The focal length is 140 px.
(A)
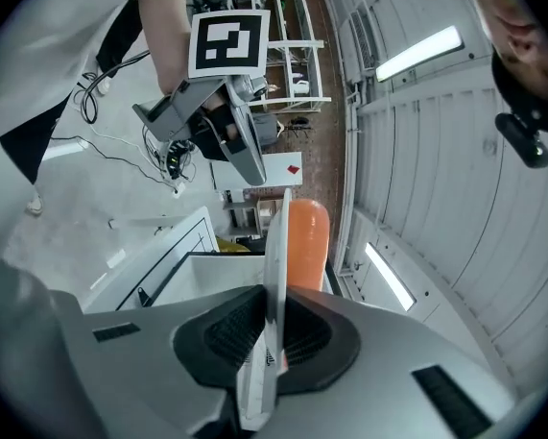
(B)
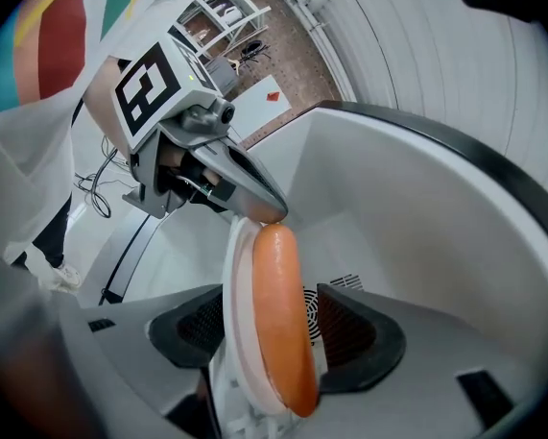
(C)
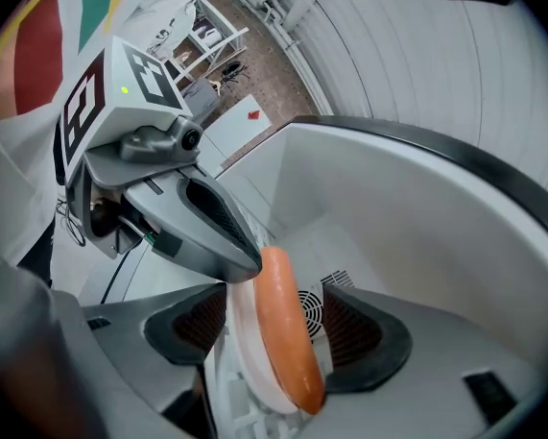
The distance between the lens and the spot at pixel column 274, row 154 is 22 centimeters.
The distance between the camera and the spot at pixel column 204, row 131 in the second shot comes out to 11 centimeters.
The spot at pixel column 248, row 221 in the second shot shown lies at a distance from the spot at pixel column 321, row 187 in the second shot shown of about 17 centimeters.
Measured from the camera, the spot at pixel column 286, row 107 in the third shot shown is 217 centimeters away.
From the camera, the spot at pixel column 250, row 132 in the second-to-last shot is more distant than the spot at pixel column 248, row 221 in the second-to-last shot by 173 centimeters.
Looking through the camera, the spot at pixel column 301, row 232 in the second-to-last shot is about 31 centimeters away.
